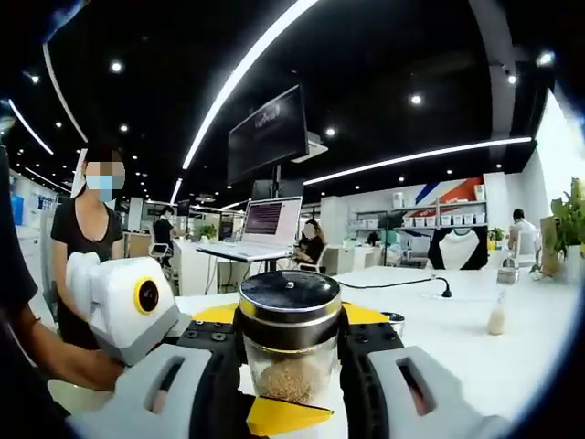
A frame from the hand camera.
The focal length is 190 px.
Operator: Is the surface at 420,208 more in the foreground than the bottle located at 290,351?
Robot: no
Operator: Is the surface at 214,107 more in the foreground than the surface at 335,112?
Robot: yes
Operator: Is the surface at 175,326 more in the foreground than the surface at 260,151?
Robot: yes
